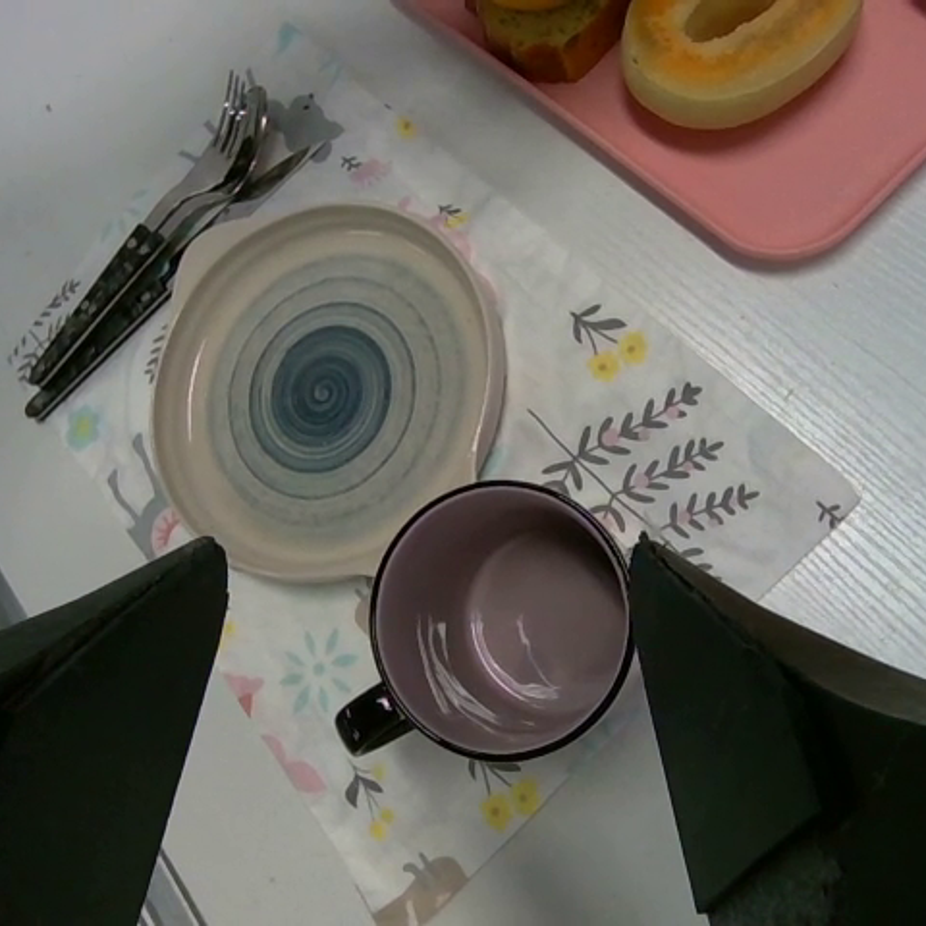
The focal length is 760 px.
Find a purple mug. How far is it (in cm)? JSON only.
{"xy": [498, 618], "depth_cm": 32.1}
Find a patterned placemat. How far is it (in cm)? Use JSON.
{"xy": [691, 463], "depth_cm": 31.1}
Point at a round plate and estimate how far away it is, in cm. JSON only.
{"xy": [325, 386], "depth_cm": 37.1}
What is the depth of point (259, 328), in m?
0.391
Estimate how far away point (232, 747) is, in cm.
36.2
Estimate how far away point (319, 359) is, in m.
0.375
